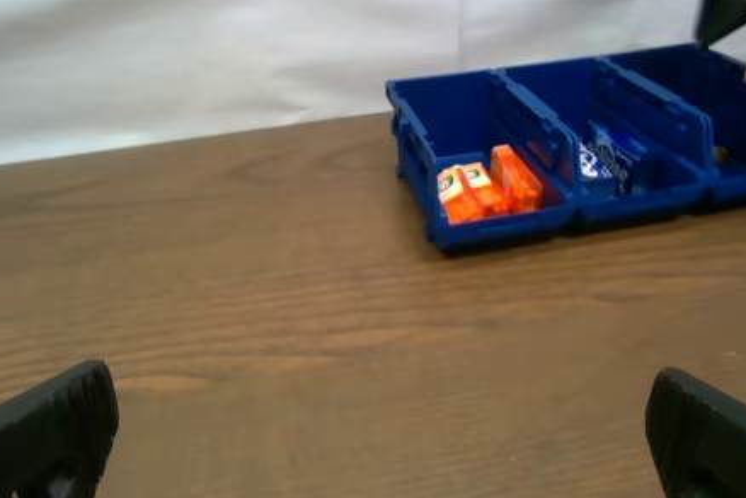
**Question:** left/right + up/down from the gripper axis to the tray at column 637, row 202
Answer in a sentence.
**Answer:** To line the gripper up with the tray at column 637, row 202 in its own frame, it should move 17.2 centimeters right and 10.4 centimeters down.

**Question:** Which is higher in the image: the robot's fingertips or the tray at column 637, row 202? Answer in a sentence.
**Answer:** The tray at column 637, row 202 is higher in the image.

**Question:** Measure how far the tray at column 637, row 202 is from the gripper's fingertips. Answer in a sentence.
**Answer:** The separation between the fingertips and the tray at column 637, row 202 measures 35.1 centimeters.

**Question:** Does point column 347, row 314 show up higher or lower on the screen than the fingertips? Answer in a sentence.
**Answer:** Point column 347, row 314 is higher in the shot.

